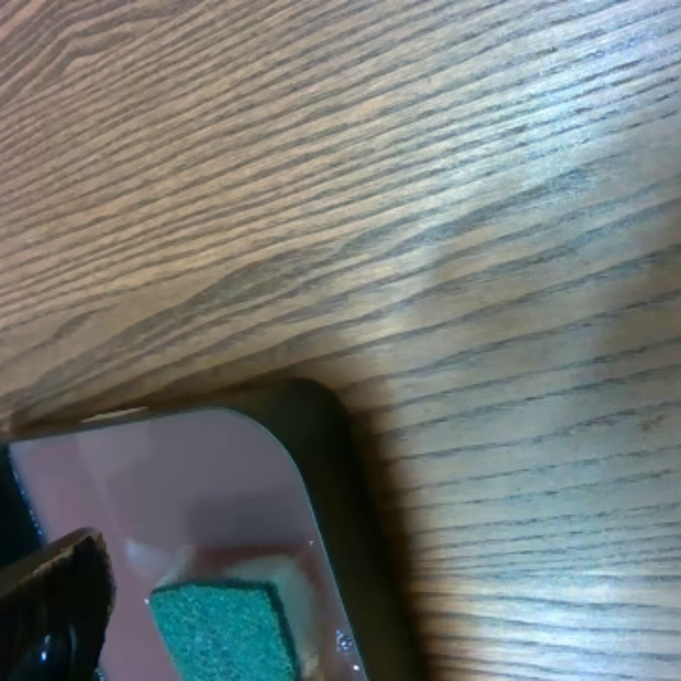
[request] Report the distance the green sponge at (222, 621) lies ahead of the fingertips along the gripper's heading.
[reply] Approximately 3.0in
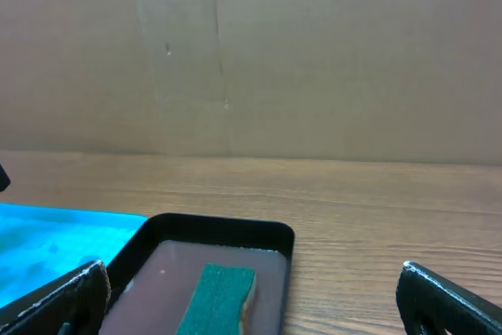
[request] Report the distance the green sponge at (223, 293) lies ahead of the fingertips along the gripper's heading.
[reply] Approximately 5.2in
